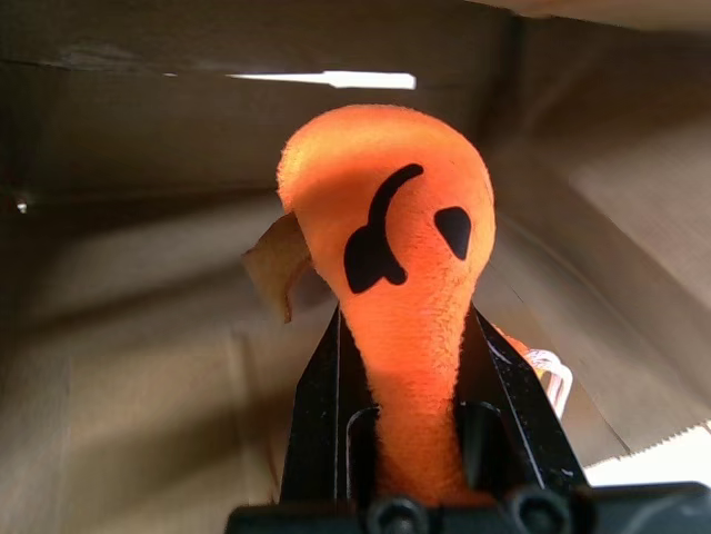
Query: the camera and pixel 477,249 less than 4 cm apart? Yes or no?
Result: no
Query: please estimate depth for pixel 371,287
(in centimeters)
Result: 6.9 cm
Query: What's the camera's distance to pixel 362,290, in centimeters?
Result: 6.9 cm
Query: For this image, determine the depth of pixel 403,418. (in centimeters)
Result: 6.6 cm
